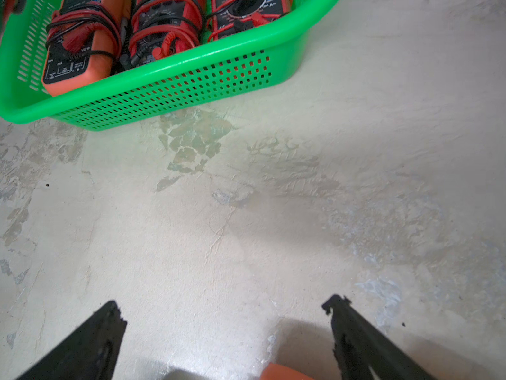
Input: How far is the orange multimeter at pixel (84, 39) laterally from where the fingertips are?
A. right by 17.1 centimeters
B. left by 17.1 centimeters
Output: B
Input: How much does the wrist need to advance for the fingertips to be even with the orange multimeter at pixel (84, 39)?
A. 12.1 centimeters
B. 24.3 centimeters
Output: B
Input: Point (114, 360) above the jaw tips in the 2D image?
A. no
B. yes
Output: A
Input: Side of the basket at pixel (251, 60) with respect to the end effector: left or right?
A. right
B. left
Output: A
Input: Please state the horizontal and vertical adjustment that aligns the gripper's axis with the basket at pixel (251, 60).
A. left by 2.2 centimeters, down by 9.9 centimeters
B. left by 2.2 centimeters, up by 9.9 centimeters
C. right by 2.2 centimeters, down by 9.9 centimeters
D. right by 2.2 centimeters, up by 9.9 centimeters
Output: D
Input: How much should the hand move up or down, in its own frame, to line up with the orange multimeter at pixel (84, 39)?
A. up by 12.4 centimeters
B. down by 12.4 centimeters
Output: A
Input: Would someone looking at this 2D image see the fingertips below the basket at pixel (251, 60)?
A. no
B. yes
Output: B
